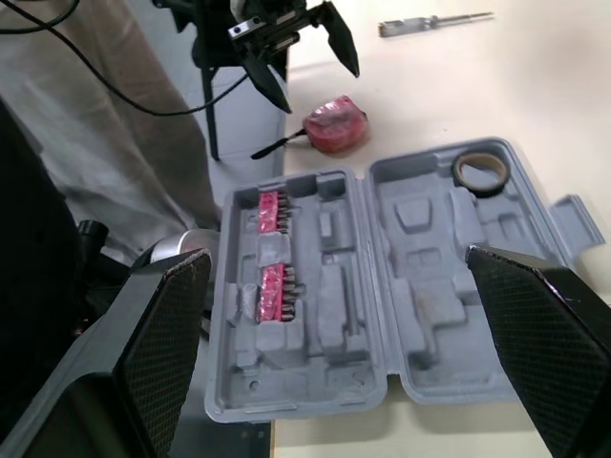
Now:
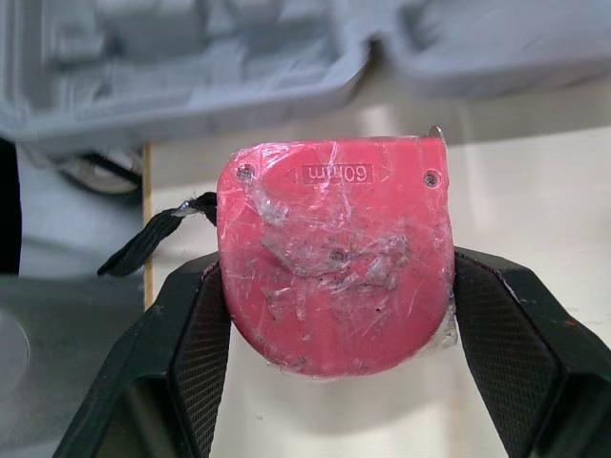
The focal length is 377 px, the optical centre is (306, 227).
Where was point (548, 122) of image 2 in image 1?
[509, 425]
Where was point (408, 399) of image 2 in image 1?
out of view
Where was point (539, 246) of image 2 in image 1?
out of view
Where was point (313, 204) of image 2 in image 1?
out of view
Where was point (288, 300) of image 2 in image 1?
out of view
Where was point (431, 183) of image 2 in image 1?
out of view
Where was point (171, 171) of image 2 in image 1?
[285, 435]
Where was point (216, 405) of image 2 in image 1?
on the gripper
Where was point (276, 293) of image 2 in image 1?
out of view
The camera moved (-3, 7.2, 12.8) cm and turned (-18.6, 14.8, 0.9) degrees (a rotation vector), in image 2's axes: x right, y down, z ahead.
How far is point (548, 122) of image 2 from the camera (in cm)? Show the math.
Match in image 1: (509, 425)
Lens distortion: small
Corrected for the turn = (509, 425) rotated by (18.6, -14.8, -0.9) degrees = (385, 275)
Shift in x = 385 - 548 = -163 px
Pixels from centre = 385 - 306 = 79 px
Depth = (focal length · move right - pixels from centre · move ahead) / shift = (377 · (-3) - 79 · 12.8) / (-163) = (-1131 - 1011.2) / (-163) = -2142.2 / (-163) = 13.1 cm
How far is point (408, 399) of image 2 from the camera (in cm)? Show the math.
Match in image 1: out of view, so can't triangulate
Depth ≈ 11.1 cm
